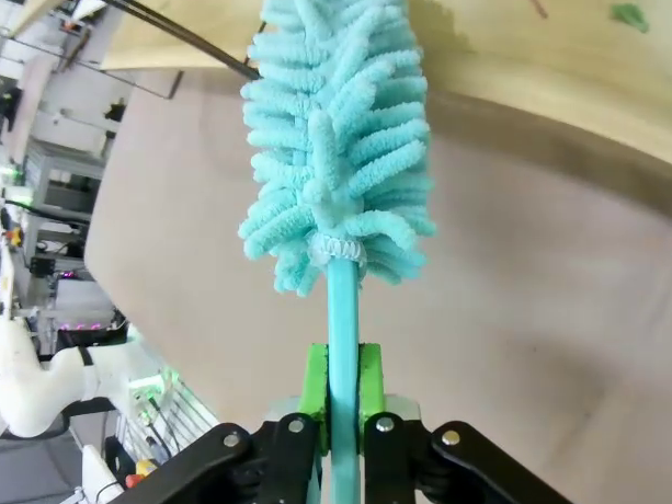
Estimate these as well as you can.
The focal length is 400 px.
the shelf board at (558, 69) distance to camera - 0.19 metres
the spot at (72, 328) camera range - 2.01 metres
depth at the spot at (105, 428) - 2.51 metres
